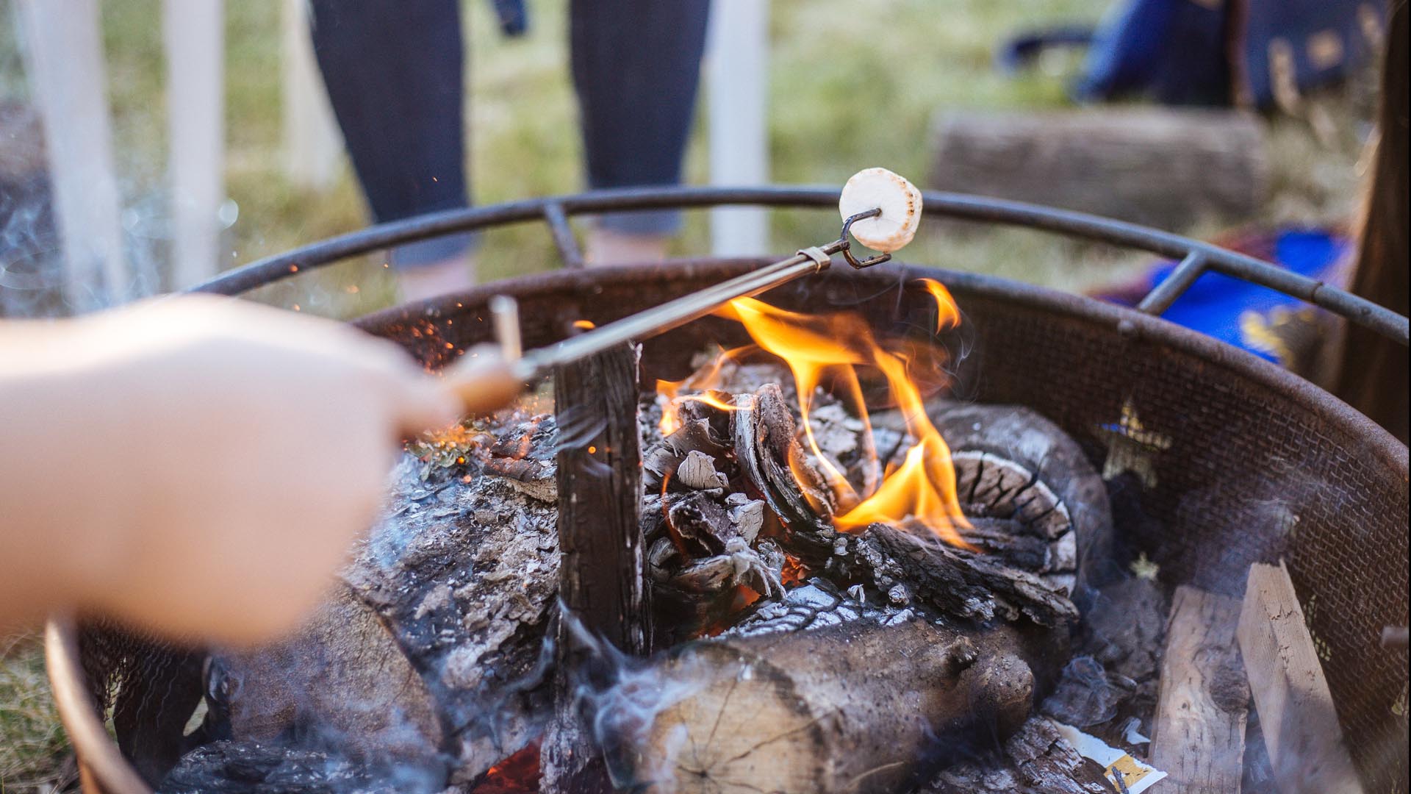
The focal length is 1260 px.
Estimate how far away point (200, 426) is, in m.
0.457
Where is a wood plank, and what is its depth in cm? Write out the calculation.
Location: (601, 498)
Opposite edges: (593, 356), (618, 648)
Size in pixels = sqrt((618 - 593)^2 + (648 - 356)^2) = 293 px
Physical size: about 14.2 cm
Depth = focal length * physical size / size in pixels = 1260 * 14.2 / 293 = 61.1 cm
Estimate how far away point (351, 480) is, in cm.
47.4
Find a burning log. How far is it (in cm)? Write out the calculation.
Location: (824, 700)
Opposite edges: (608, 729), (1061, 649)
Size in pixels = sqrt((1061 - 608)^2 + (729 - 649)^2) = 460 px
Physical size: about 22.6 cm
Depth = focal length * physical size / size in pixels = 1260 * 22.6 / 460 = 61.9 cm
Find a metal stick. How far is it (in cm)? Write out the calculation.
Location: (683, 308)
Opposite edges: (516, 367), (878, 212)
Size in pixels = sqrt((878 - 516)^2 + (367 - 212)^2) = 394 px
Physical size: about 16.7 cm
Depth = focal length * physical size / size in pixels = 1260 * 16.7 / 394 = 53.4 cm
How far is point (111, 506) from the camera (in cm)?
45.2
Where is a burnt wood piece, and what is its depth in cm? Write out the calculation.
Location: (878, 541)
Opposite edges: (737, 448), (1067, 623)
Size in pixels = sqrt((1067 - 737)^2 + (623 - 448)^2) = 374 px
Physical size: about 21.3 cm
Depth = focal length * physical size / size in pixels = 1260 * 21.3 / 374 = 71.8 cm
